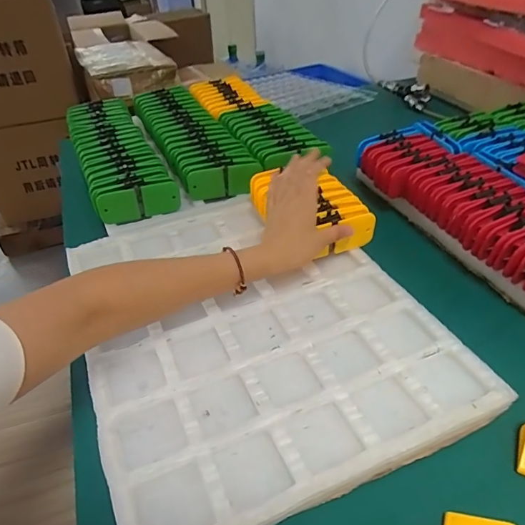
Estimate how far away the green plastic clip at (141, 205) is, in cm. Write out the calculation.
Endpoints: (95, 209), (180, 195)
Real span ≈ 12.6 cm
Span in pixels = sqrt((180 - 95)^2 + (209 - 195)^2) = 86 px
Focal length ≈ 420 px
Distance = focal length * real span / span in pixels = 420 * 12.6 / 86 = 61.5 cm
